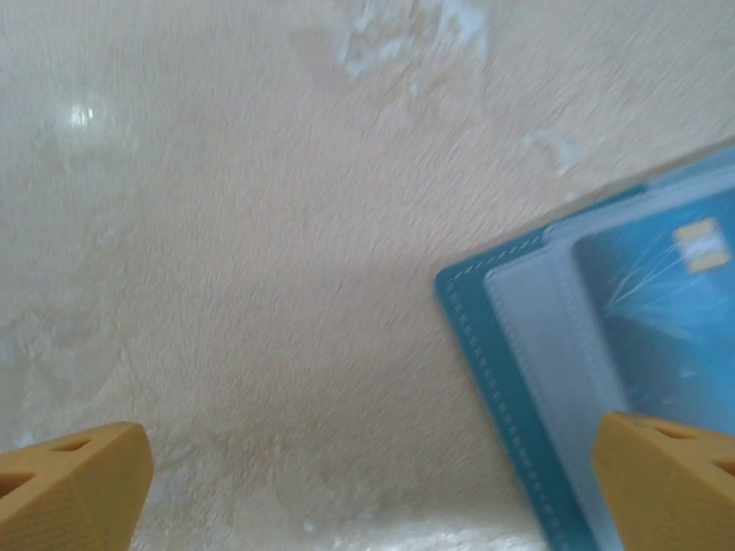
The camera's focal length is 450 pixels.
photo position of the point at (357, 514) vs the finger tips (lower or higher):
Lower.
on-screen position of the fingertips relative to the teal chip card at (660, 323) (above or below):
Below.
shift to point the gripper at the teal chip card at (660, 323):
Right 3 inches, up 1 inch.
